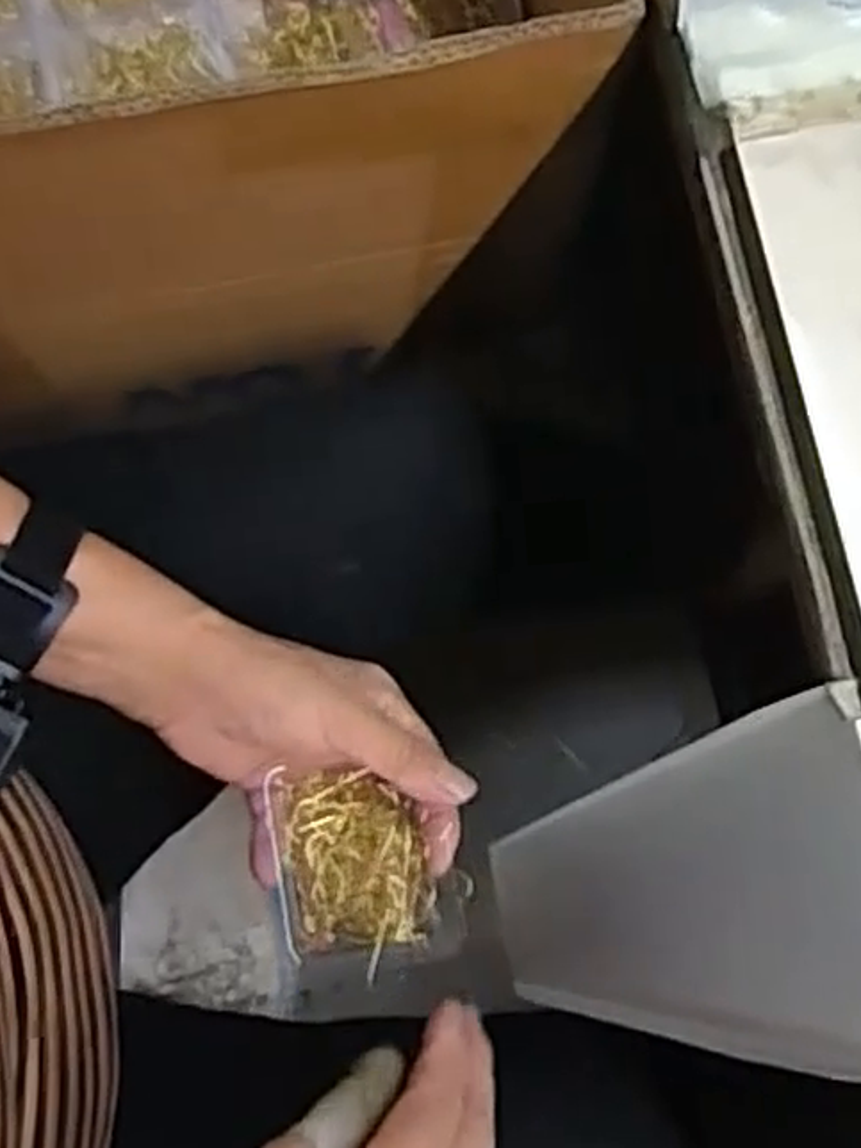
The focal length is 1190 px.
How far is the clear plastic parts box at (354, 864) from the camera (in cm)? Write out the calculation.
Endpoints: (366, 770), (367, 985)
Real size: about 8.6 cm
Apparent size = sqrt((367 - 366)^2 + (985 - 770)^2) = 215 px
Distance from the camera = focal length * real size / apparent size = 1190 * 8.6 / 215 = 47.6 cm
